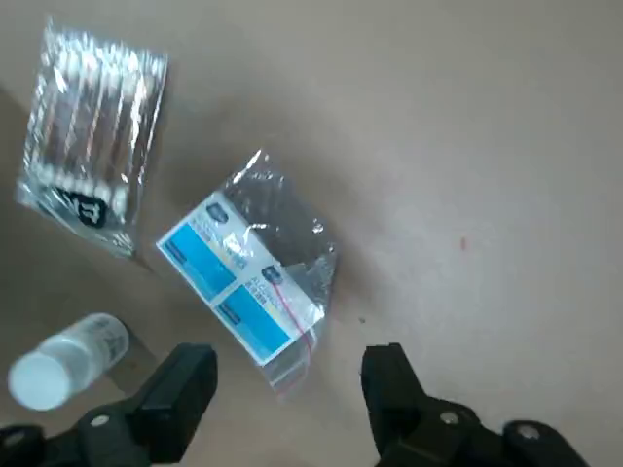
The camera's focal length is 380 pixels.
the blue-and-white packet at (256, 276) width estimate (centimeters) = 9.5
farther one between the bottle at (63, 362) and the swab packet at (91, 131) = swab packet
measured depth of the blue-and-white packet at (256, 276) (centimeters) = 24.6
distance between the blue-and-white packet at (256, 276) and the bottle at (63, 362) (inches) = 4.5
